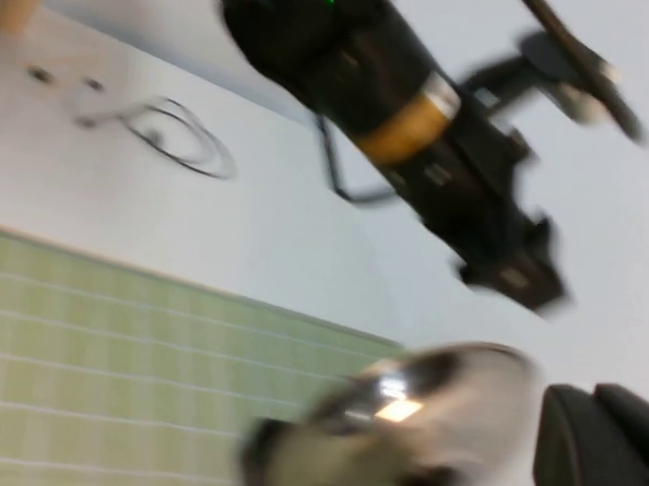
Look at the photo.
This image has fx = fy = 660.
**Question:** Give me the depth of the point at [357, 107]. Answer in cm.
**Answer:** 31.1 cm

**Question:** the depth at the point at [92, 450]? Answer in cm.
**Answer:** 50.1 cm

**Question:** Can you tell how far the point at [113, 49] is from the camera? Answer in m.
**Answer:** 0.958 m

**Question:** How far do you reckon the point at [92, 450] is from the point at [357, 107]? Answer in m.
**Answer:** 0.347 m

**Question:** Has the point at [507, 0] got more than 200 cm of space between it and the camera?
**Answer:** No

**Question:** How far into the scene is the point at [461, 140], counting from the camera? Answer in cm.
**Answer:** 32.6 cm

